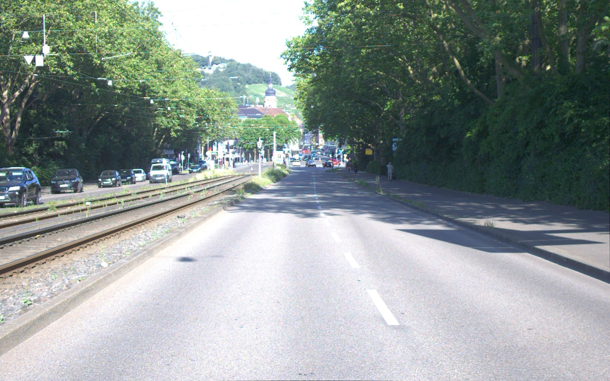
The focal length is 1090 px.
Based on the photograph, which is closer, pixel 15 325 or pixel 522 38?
pixel 15 325

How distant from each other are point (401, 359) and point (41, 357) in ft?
9.26

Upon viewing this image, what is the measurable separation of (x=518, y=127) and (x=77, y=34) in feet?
130

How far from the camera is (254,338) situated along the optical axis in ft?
31.4

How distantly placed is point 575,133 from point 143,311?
92.4 ft

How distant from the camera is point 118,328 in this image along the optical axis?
33.1ft

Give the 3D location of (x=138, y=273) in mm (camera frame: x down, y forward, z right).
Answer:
(1199, 15129, -2280)

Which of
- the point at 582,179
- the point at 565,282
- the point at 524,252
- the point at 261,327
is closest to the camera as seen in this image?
the point at 261,327

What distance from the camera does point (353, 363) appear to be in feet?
27.7

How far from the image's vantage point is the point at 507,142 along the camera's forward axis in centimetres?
4616

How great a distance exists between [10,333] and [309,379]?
8.67 ft

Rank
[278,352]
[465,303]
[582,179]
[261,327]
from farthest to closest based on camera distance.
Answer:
[582,179] > [465,303] > [261,327] > [278,352]

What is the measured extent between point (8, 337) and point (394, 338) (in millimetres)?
3320

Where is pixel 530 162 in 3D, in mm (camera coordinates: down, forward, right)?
(-961, 43529, 9077)

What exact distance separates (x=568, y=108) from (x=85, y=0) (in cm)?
4691

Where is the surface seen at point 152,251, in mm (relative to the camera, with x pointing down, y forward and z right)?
(1044, 17657, -2434)

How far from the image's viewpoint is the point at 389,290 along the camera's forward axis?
43.9 ft

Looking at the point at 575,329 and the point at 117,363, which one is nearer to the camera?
the point at 117,363

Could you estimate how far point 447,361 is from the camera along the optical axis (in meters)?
8.62

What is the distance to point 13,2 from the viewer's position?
60.9 meters

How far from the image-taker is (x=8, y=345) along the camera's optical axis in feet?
28.6

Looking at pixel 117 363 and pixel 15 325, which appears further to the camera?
pixel 15 325

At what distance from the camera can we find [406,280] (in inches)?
575
